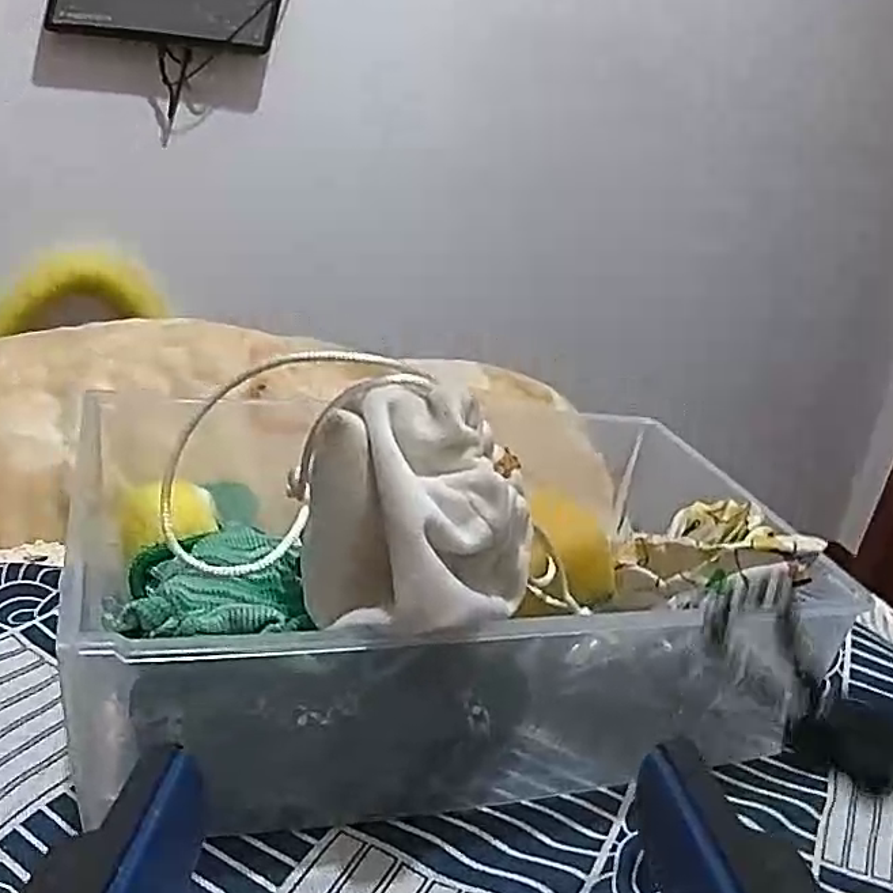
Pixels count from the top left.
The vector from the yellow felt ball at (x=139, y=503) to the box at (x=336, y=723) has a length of 0.133 metres.
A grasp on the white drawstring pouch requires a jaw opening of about 0.055 metres.
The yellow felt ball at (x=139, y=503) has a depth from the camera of 0.293 metres.
